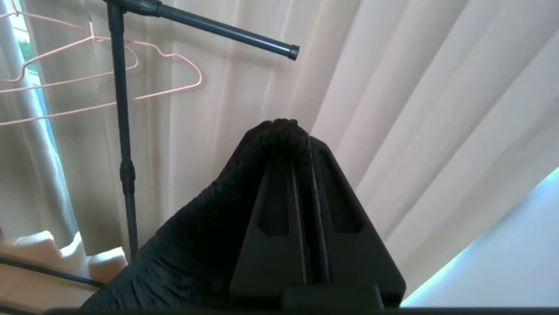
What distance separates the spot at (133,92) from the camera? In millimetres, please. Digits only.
754

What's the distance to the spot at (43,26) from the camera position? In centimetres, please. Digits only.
65.7

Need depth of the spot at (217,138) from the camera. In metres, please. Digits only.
0.852

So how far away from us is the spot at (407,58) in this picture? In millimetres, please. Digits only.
590

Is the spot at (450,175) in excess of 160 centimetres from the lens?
no

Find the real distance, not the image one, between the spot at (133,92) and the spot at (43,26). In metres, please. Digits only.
0.235

